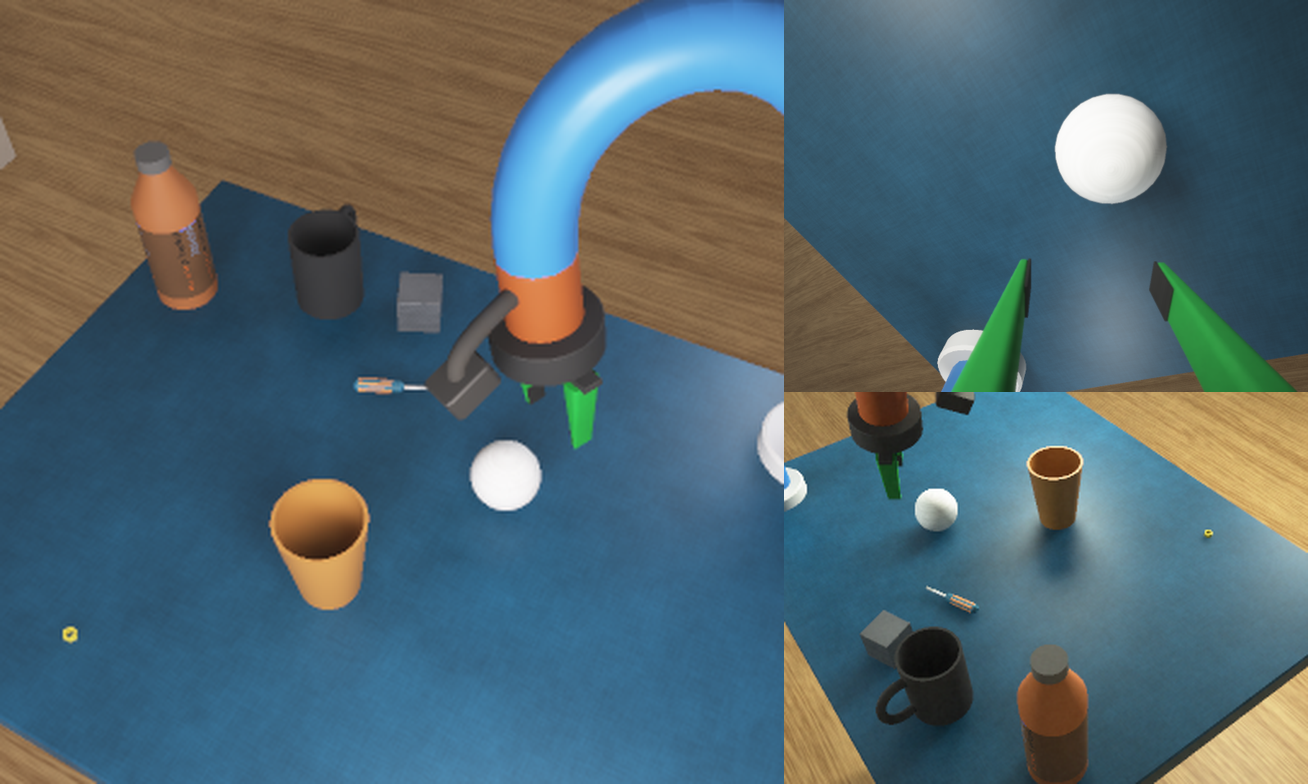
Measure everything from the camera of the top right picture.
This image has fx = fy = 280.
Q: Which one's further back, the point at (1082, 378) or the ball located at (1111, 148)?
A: The point at (1082, 378) is further.
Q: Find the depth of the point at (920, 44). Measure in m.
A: I'd estimate 0.168 meters.
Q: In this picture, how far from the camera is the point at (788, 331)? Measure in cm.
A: The point at (788, 331) sits about 202.4 centimeters away.
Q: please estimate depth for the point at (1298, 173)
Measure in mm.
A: Depth: 164 millimeters.
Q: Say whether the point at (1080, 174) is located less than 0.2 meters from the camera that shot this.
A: Yes.
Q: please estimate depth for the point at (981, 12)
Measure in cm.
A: That's 15.5 centimeters.
